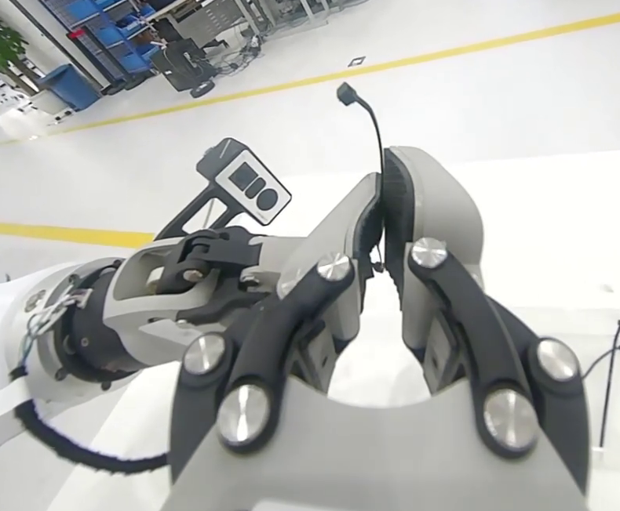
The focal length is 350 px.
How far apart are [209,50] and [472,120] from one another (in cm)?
357.2

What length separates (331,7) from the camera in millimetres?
3304

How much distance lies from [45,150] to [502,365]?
526.9 cm

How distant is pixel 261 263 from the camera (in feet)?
0.640

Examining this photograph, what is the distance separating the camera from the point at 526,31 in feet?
5.334

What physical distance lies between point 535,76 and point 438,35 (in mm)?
944

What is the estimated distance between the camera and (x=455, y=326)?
0.075 meters

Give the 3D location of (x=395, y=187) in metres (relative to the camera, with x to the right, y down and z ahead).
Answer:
(0.028, -0.022, 0.111)

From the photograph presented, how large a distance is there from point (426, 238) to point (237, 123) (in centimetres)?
278.2

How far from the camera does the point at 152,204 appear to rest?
2.425 meters

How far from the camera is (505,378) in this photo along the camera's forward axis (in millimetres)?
63

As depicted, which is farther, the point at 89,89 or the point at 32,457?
the point at 89,89

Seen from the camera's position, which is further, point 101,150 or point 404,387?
point 101,150

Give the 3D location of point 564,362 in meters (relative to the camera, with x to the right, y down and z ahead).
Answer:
(0.049, 0.020, 0.065)

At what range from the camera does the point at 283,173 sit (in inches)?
76.83

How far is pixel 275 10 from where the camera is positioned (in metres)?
3.625

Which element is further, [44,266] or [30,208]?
[30,208]
